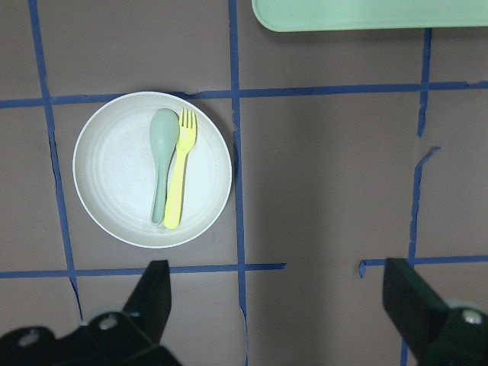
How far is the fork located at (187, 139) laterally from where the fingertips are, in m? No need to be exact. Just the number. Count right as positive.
-0.10
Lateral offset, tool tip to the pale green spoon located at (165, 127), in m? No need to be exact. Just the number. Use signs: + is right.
-0.12
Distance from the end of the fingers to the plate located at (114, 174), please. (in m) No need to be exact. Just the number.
0.37
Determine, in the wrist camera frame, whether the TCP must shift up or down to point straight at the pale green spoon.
up
